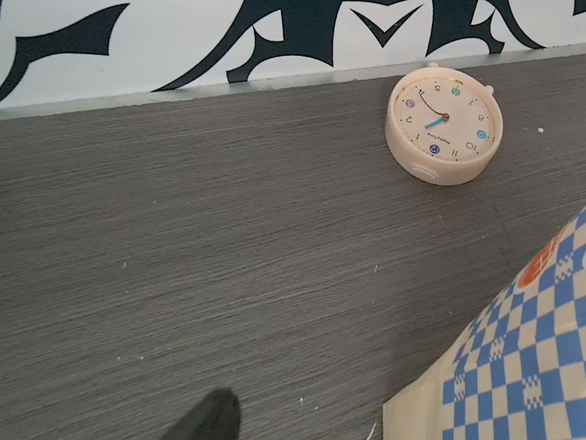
Need depth of the point at (x=138, y=229) from the camera. Measure in m. -> Around 0.401m
How far is the point at (x=236, y=248) from where the picture was taken? Measure in m. -> Around 0.388m
Is the point at (x=558, y=13) less than 0.2m out from the lens? Return a boolean. -> False
